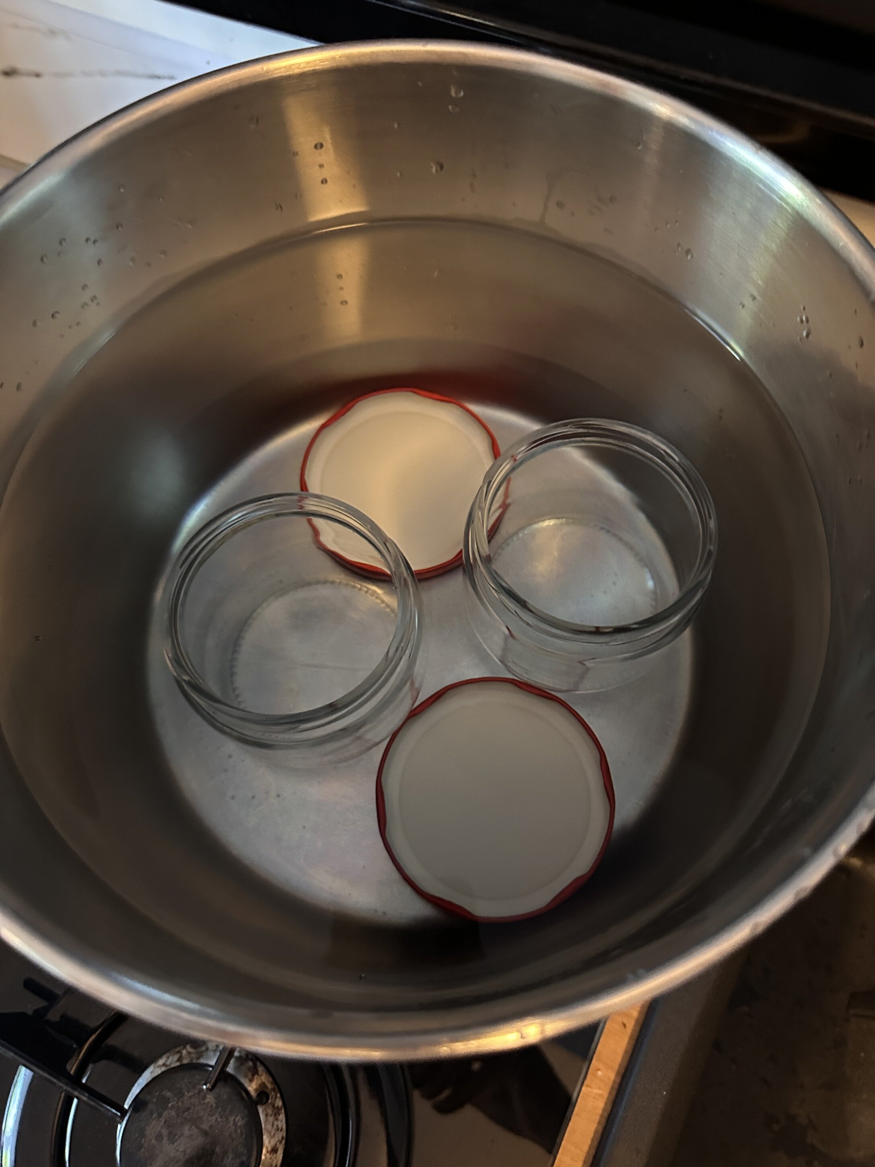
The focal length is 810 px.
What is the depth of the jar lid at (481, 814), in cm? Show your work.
Edge pixels: (495, 678), (495, 920)
Actual size ≈ 8.9 cm
Size in the image = 920 - 678 = 242 px
Depth = focal length * actual size / size in the image = 810 * 8.9 / 242 = 29.8 cm
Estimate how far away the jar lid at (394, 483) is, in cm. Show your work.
Edge pixels: (304, 455), (498, 454)
Actual size ≈ 7.9 cm
Size in the image = sqrt((498 - 304)^2 + (455 - 454)^2) = 194 px
Depth = focal length * actual size / size in the image = 810 * 7.9 / 194 = 33.0 cm
